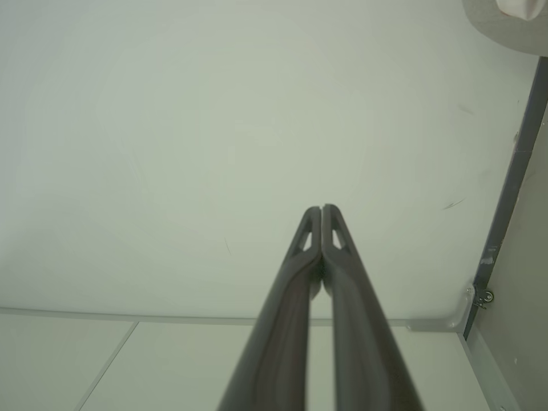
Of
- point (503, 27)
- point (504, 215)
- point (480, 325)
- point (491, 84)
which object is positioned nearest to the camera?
point (503, 27)

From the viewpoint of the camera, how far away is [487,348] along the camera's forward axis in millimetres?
874

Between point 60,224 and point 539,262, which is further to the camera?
point 60,224

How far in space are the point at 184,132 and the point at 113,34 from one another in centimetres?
25.4

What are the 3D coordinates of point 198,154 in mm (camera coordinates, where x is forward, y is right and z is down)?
(784, -199, -135)

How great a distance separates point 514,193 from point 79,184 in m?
1.242

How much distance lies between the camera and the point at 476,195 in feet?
2.418

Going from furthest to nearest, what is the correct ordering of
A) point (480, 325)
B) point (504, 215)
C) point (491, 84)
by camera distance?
point (480, 325) > point (504, 215) > point (491, 84)

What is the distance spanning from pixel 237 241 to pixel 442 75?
0.723m

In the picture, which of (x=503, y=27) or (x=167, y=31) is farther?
(x=167, y=31)

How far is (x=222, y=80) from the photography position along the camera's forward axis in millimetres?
683

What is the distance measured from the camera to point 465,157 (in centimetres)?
69.2

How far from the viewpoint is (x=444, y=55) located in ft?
1.929

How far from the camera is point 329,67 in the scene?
0.638 metres

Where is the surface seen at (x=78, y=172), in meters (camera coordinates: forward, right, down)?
(0.856, -0.552, -0.093)

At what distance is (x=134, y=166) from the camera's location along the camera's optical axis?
32.45 inches

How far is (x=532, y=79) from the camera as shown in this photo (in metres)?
0.576

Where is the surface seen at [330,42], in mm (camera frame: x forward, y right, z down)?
(613, 126, -363)

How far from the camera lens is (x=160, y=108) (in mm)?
733

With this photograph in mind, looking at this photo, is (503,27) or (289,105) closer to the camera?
(503,27)

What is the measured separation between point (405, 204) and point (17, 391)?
1304mm

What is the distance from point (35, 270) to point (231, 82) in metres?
1.007

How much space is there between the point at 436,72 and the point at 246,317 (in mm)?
997
